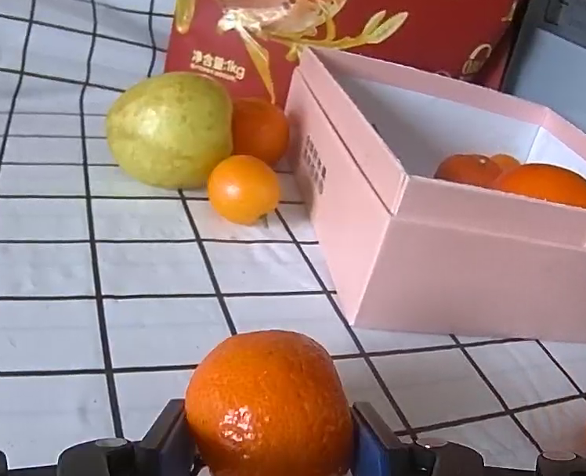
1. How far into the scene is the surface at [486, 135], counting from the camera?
0.410 m, roughly.
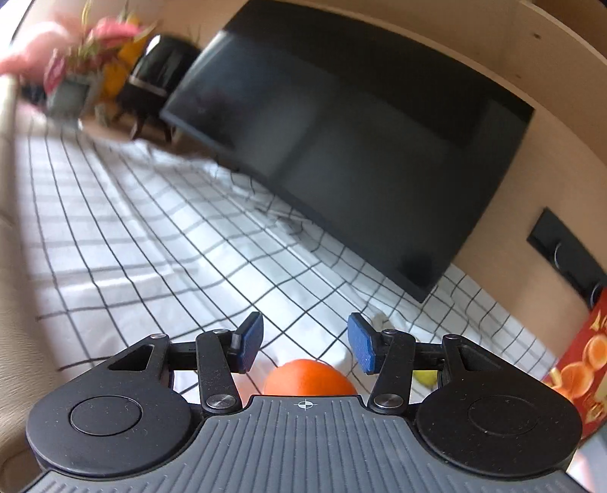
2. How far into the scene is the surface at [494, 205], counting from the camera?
0.474 m, roughly.
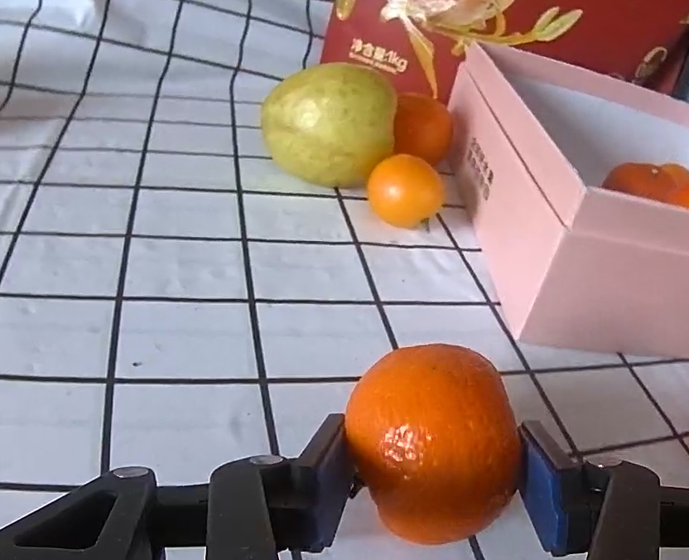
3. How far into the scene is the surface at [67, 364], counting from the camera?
0.178 m, roughly.
